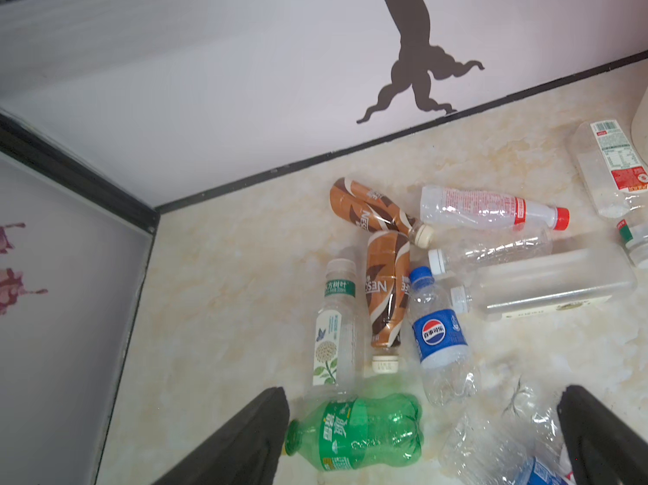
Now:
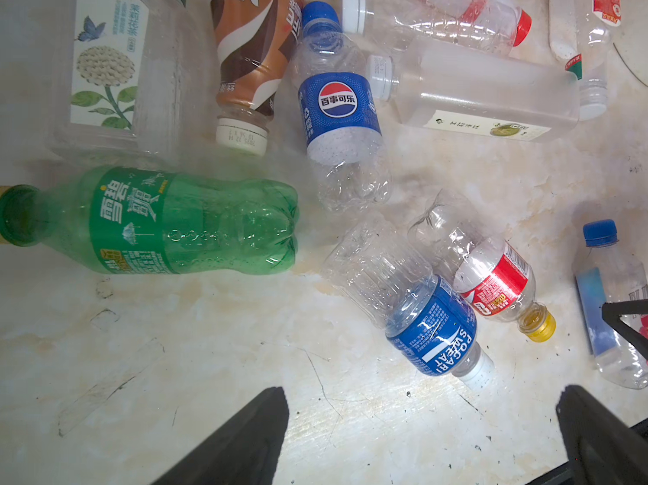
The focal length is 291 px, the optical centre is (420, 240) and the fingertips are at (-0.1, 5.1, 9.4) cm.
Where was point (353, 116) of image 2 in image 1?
[443, 340]
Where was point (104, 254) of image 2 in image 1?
[324, 460]
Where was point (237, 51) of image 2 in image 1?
[378, 317]
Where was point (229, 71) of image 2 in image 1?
[376, 328]
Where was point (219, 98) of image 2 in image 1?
[372, 344]
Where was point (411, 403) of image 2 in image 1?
out of view
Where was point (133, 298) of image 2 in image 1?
out of view
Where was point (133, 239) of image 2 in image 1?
[336, 450]
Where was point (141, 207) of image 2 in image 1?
[339, 429]
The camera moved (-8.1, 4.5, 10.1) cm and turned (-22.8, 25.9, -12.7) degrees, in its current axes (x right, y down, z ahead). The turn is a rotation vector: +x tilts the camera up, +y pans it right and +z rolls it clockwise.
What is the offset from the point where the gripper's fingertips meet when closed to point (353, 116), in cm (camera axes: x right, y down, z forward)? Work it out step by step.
Same point in image 1: (443, 340)
Lens distortion: small, but non-square pixels can throw off triangulation
Depth ≈ 20.7 cm
Right of the camera ≈ -4.8 cm
Down from the camera ≈ -8.3 cm
From the fingertips = (right, down, depth) − fingertips = (-4.8, -8.3, 20.7) − (-0.1, 5.1, 9.4) = (-4.7, -13.4, 11.3) cm
Between the fingers? no
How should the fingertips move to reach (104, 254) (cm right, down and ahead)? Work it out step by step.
Same point in image 1: (324, 460)
Lens distortion: small, but non-square pixels can throw off triangulation
Depth ≈ 15.8 cm
Right of the camera = (x − centre x) × depth ÷ focal length = (104 − 420) × 15.8 ÷ 291 = -17.2 cm
Down from the camera = (y − centre y) × depth ÷ focal length = (254 − 240) × 15.8 ÷ 291 = 0.8 cm
From the fingertips = (right, down, depth) − fingertips = (-17.2, 0.8, 15.8) − (-0.1, 5.1, 9.4) = (-17.1, -4.3, 6.4) cm
Between the fingers? no
